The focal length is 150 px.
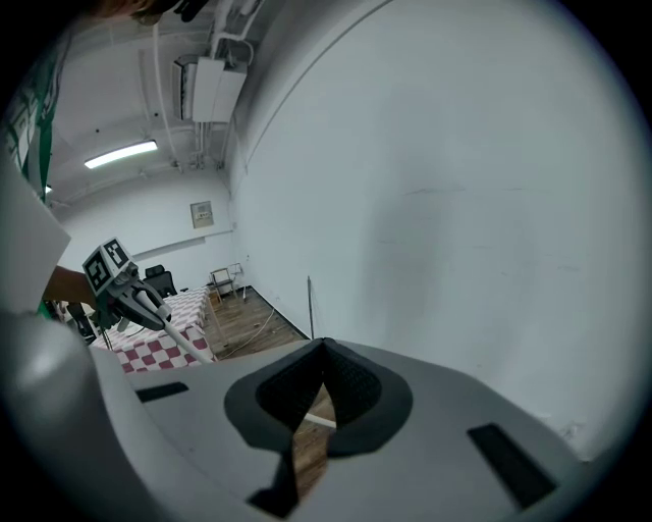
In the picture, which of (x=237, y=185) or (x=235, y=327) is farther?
(x=237, y=185)

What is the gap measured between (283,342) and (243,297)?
175.1 centimetres

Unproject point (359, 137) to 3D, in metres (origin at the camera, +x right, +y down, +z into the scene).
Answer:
(0.135, -0.512, 0.518)

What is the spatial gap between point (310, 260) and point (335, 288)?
0.274m

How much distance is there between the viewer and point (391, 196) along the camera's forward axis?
0.504 m

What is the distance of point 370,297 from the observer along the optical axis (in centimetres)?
70.8

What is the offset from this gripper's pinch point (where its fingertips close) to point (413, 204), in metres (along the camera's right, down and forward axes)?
(0.296, -0.247, 0.348)

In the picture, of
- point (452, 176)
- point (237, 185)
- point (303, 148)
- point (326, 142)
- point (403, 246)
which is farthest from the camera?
point (237, 185)

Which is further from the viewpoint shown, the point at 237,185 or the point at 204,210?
the point at 204,210

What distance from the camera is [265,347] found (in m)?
1.465

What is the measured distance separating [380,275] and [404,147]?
1.621ft

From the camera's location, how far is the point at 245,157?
5.453 ft

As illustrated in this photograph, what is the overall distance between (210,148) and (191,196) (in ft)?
3.529

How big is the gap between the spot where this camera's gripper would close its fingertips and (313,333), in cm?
113.8

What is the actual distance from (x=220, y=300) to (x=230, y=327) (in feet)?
3.957

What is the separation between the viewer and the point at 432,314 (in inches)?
19.04

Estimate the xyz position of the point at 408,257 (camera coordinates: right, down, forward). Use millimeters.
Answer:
(296, -20, 518)

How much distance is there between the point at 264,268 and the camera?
1.980 meters

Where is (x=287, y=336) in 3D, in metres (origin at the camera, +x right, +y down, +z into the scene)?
(-0.424, 0.825, 1.599)

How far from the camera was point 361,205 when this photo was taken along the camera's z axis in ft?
2.026

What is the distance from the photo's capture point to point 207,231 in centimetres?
277.8

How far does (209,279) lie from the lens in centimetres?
287.8

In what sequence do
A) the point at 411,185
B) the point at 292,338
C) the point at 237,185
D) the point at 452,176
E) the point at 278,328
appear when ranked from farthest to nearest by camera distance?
the point at 237,185 > the point at 278,328 > the point at 292,338 > the point at 411,185 > the point at 452,176

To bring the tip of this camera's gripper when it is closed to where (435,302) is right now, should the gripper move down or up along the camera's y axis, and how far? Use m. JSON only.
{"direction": "down", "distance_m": 0.085}

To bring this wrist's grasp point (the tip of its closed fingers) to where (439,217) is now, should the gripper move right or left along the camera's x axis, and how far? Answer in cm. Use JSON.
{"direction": "right", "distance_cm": 35.5}

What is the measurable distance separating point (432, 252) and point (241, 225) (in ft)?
9.153

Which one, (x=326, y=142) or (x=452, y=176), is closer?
(x=452, y=176)
